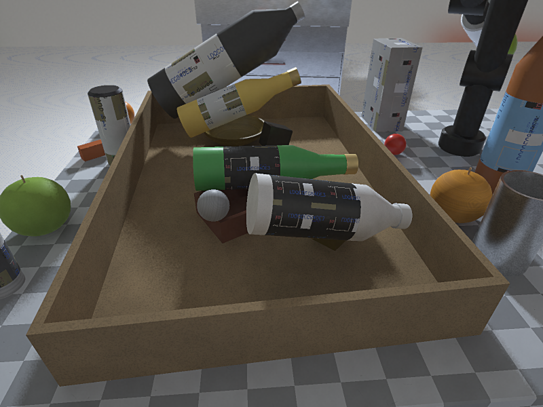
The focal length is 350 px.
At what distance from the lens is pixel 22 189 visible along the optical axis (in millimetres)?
434

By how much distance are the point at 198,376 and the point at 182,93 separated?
0.498 meters

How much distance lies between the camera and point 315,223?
0.362 metres

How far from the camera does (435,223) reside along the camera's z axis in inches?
15.79

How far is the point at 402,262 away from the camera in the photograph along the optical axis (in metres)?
0.431

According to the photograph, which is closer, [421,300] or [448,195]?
[421,300]

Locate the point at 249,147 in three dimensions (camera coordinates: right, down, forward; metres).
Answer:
(-0.030, -0.077, 0.482)

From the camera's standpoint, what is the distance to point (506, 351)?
338mm

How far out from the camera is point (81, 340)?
0.908 ft

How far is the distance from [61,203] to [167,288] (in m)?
0.194

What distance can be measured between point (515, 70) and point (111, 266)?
1.972 feet

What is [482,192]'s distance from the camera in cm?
45.7

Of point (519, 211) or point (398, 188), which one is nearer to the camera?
point (519, 211)

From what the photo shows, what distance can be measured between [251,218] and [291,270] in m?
0.093

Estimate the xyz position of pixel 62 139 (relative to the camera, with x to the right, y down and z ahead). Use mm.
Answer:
(-1339, -410, 2239)

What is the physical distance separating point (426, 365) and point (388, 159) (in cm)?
28.2

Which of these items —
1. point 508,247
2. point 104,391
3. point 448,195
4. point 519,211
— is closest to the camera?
point 104,391

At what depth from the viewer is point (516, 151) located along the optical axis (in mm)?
517

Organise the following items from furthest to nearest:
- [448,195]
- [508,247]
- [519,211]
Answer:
[448,195]
[508,247]
[519,211]

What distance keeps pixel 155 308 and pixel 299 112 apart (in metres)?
0.580

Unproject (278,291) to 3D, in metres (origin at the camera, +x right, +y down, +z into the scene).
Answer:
(0.008, 0.099, 0.393)

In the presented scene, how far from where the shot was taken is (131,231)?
477 mm
